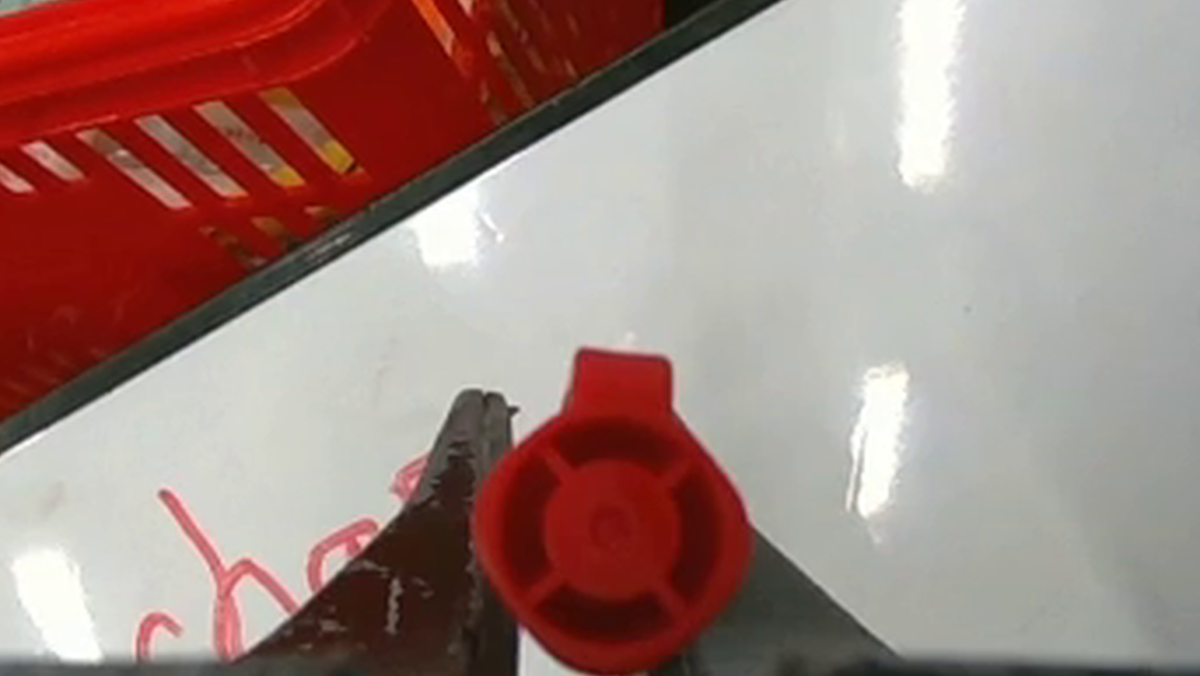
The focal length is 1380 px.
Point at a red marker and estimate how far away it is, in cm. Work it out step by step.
Position in the image: (610, 509)
Edges: (535, 644), (688, 430)
Size in pixels = sqrt((688 - 535)^2 + (644 - 430)^2) = 263 px
True size: about 1.6 cm
Depth = focal length * true size / size in pixels = 1380 * 1.6 / 263 = 8.4 cm
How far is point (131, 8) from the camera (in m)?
0.235
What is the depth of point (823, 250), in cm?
21.7
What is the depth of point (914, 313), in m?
0.212
